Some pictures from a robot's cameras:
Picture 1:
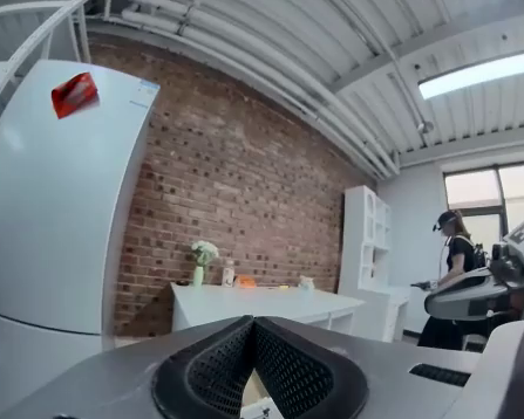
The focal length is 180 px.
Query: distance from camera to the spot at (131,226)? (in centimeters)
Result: 88.5
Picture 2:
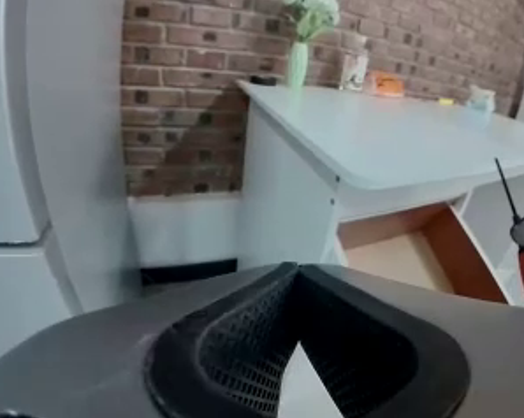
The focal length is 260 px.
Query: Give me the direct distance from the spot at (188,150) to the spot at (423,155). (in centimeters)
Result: 66.6
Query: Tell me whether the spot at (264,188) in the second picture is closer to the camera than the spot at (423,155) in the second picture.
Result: No.
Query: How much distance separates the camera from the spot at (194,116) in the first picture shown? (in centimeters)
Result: 120.9
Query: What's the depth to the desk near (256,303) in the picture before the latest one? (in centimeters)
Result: 83.5
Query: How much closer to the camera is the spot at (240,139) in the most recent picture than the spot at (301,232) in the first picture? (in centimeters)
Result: 84.2
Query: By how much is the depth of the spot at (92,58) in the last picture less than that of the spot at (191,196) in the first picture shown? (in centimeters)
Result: 80.8
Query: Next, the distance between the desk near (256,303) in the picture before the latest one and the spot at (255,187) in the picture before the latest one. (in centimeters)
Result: 89.2
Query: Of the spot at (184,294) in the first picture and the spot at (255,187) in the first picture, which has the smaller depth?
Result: spot at (184,294) in the first picture
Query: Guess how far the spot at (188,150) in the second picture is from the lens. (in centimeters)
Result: 80.1
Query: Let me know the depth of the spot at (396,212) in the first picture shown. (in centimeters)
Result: 253.3
